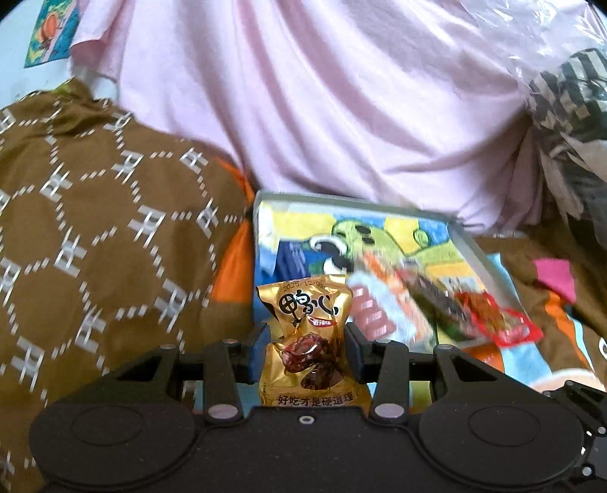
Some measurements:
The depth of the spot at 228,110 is 13.5 inches.
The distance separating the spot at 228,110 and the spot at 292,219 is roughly 7.1 inches.
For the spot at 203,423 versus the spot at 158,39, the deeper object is the spot at 158,39.
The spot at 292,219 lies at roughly 15.5 inches from the camera.
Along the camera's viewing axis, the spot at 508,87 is 14.6 inches out.
